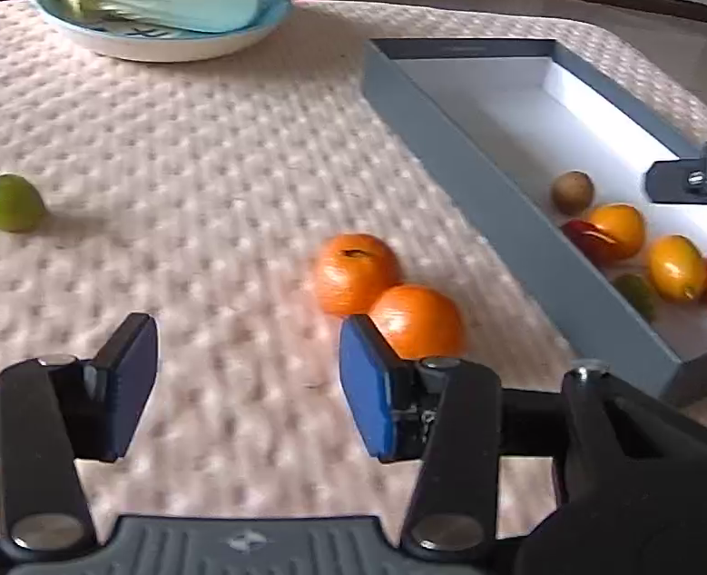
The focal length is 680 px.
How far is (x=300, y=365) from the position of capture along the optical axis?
27.0 centimetres

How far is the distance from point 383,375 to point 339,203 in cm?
24.7

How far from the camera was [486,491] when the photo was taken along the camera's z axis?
0.241ft

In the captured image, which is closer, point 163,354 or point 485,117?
point 163,354

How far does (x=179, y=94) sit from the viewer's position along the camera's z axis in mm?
420

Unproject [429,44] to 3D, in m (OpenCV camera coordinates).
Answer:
(0.056, -0.167, 0.452)

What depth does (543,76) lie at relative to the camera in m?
0.509

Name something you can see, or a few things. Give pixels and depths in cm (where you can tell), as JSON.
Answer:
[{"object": "box wall", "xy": [486, 201], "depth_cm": 34.2}, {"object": "cabbage plate", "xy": [162, 38]}]

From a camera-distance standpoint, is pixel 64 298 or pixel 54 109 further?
pixel 54 109

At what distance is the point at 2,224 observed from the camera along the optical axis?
28.3cm

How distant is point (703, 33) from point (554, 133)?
283.6 centimetres

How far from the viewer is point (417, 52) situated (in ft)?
1.479

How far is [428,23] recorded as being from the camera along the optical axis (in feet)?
1.960

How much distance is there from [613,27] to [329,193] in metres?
2.450

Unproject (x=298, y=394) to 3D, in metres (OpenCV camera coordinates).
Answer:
(-0.020, 0.041, 0.259)

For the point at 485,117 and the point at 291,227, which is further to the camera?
the point at 485,117

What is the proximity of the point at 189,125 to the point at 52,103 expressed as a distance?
0.091 m

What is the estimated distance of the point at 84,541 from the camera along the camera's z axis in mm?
59
